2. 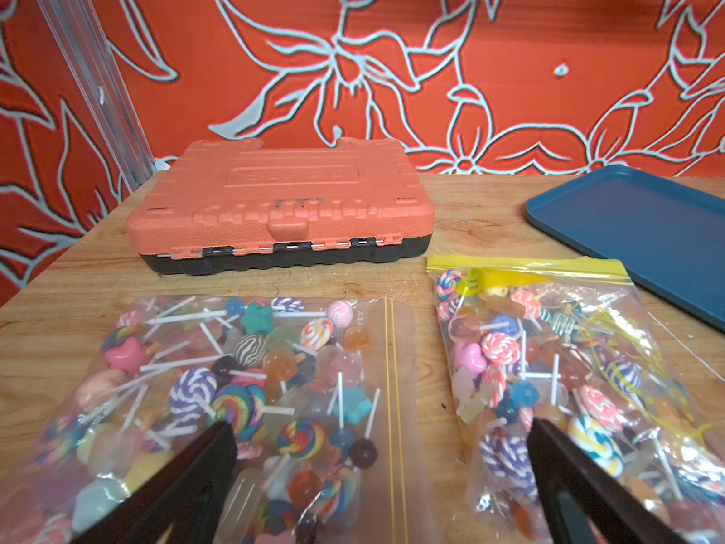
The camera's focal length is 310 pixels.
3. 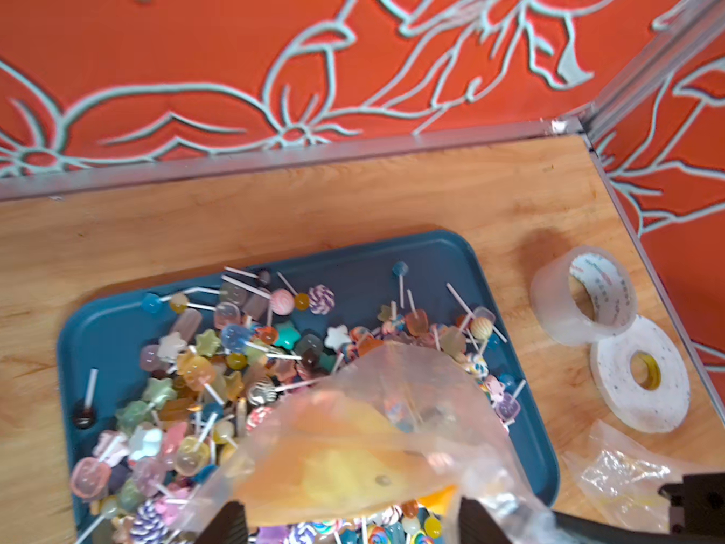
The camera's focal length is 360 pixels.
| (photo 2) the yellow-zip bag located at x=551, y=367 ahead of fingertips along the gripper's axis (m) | 0.079 |
